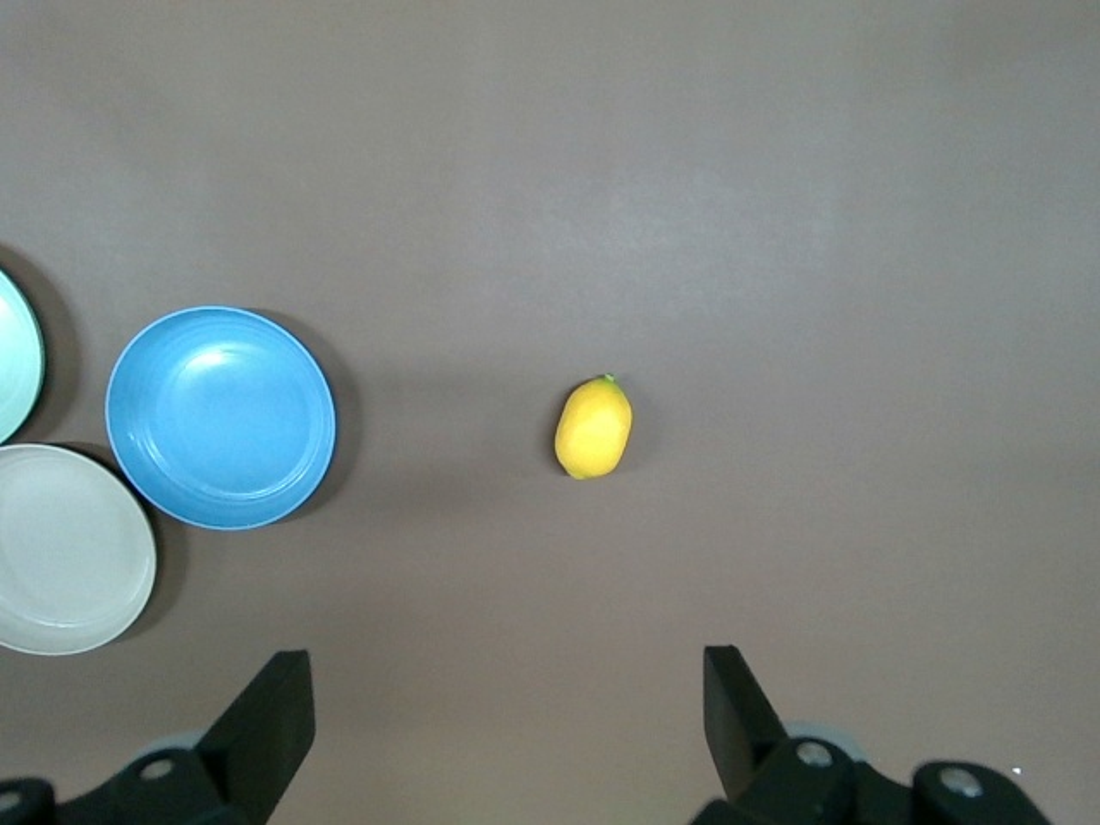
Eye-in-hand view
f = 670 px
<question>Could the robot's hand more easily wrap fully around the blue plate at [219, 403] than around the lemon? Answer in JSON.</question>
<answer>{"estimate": "no"}</answer>
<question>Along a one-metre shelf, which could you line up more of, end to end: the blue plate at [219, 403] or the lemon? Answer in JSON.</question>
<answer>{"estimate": "the lemon"}</answer>
